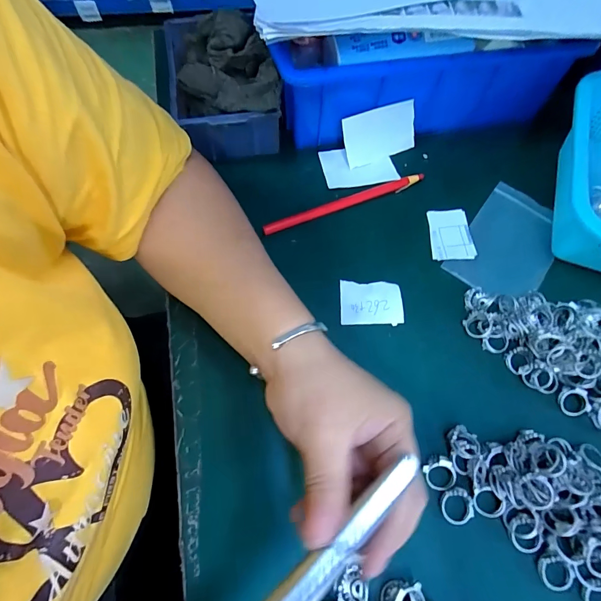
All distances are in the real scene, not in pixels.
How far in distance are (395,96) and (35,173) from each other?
0.984 ft

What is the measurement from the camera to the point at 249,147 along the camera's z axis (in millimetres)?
354

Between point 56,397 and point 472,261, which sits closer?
point 56,397

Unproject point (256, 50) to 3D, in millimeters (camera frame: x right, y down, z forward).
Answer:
(-39, -226, 327)

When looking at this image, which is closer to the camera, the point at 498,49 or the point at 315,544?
the point at 315,544

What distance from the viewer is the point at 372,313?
30.2 centimetres

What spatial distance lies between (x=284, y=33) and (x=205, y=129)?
10.1cm

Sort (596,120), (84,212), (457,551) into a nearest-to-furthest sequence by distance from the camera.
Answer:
(84,212)
(457,551)
(596,120)

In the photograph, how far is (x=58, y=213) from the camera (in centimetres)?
18.2

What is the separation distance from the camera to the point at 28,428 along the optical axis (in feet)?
0.54

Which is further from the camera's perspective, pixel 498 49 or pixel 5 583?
pixel 498 49

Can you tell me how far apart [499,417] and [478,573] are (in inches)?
4.13

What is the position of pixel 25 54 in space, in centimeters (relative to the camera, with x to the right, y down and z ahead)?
(-11.1, -9.9, 14.7)

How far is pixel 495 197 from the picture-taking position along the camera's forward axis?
1.142 feet

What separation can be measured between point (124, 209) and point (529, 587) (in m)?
0.35

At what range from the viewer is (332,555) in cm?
16.4

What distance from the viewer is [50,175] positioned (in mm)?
167

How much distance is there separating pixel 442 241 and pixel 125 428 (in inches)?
11.56

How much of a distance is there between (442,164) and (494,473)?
0.961ft

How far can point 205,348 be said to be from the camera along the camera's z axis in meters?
0.29

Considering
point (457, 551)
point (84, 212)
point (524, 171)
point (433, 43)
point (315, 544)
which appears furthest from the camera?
point (524, 171)

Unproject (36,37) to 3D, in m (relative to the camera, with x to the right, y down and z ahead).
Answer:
(-0.111, -0.110, 0.154)

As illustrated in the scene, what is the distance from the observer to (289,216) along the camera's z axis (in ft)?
1.09
